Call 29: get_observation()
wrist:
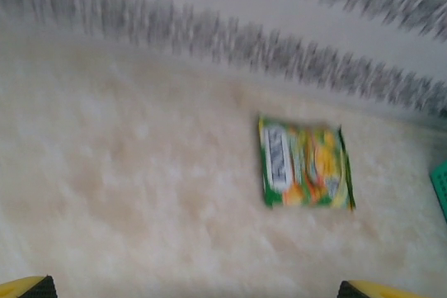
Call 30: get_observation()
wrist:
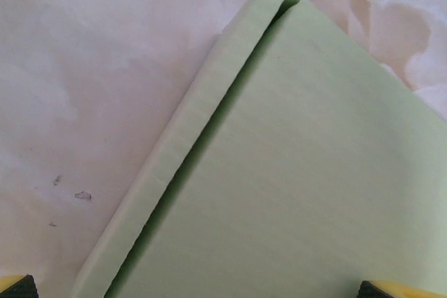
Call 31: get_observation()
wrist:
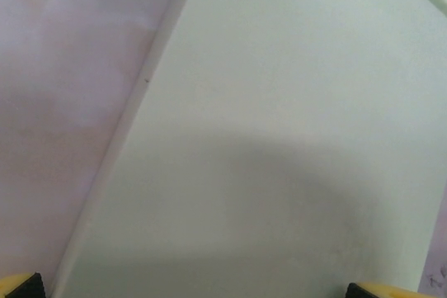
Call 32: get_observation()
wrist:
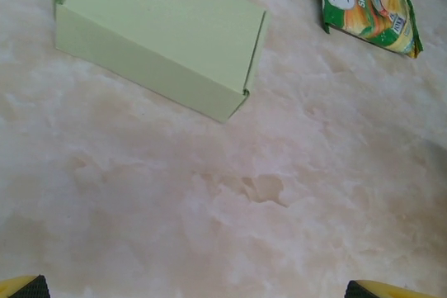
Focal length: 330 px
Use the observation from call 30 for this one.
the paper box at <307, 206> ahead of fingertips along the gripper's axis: 0.3 in
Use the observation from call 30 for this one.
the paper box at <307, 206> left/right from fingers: 1.2 in right
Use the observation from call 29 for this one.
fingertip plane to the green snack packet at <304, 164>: 13.9 in
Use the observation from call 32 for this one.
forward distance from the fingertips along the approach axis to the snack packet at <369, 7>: 14.6 in
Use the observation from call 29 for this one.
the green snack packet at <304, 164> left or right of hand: Right
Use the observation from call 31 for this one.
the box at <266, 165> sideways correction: 0.9 in right
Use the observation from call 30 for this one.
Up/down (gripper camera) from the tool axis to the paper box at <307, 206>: Up
